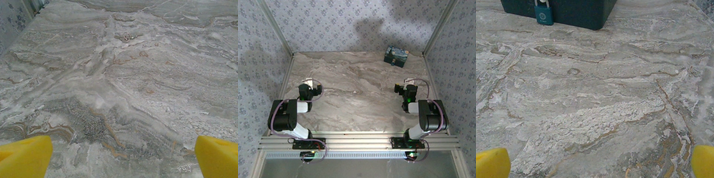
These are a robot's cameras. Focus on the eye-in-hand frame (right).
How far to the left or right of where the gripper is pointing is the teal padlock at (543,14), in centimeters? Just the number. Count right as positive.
-8.0
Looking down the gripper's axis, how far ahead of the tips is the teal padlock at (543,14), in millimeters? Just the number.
216
